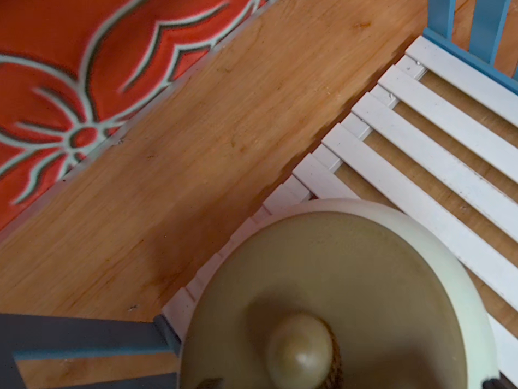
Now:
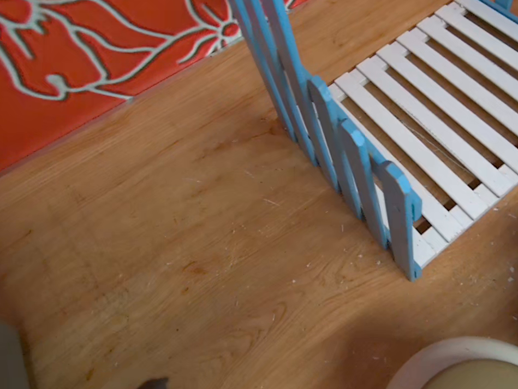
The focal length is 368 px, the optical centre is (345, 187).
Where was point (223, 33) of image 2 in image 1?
[73, 145]
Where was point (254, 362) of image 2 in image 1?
out of view
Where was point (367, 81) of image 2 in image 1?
hidden
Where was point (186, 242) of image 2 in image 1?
out of view
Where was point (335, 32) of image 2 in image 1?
[234, 125]
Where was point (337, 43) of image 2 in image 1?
[238, 146]
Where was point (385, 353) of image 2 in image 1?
out of view
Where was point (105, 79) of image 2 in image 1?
out of view
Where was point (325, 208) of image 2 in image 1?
out of view
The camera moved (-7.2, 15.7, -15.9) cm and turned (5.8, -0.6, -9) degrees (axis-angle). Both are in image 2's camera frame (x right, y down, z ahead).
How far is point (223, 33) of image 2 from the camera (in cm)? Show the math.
In image 1: (73, 145)
Lens distortion: small, but non-square pixels can throw off triangulation
Estimated depth ≈ 49.8 cm
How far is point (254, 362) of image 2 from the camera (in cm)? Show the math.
In image 1: out of view, so can't triangulate
Estimated depth ≈ 30.3 cm
